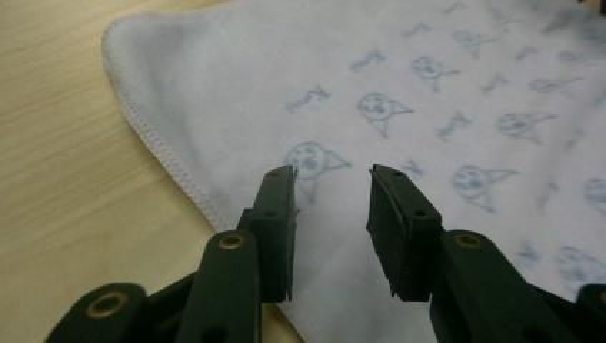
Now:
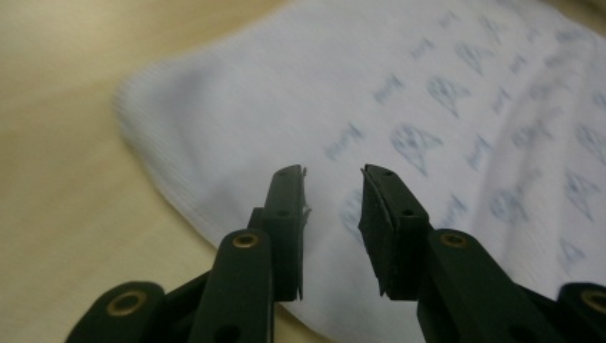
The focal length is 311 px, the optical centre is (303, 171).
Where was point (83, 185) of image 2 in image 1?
[161, 277]
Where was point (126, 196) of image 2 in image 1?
hidden
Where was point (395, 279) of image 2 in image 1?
on the gripper
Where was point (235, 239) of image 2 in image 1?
on the gripper
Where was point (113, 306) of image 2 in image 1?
on the gripper
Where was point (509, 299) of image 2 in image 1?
on the gripper
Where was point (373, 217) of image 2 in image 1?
on the gripper
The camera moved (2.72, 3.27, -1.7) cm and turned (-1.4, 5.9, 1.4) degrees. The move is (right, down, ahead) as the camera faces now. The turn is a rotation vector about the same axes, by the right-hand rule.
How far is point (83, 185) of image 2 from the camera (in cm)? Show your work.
In image 1: (161, 277)
Lens distortion: small
Without the rotation = (161, 277) rotated by (1.4, -5.9, -1.4) degrees = (124, 278)
Disparity in y = 278 - 185 = 93 px
Pixels from centre = 278 - 171 = 107 px
Depth = (focal length × move down - pixels from centre × move ahead) / disparity = (311 × 3.27 - 107 × (-1.7)) / 93 = (1016.97 - (-181.9)) / 93 = 1198.87 / 93 = 12.9 cm
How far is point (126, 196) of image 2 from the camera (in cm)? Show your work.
In image 1: hidden, so can't triangulate
Depth ≈ 13.0 cm
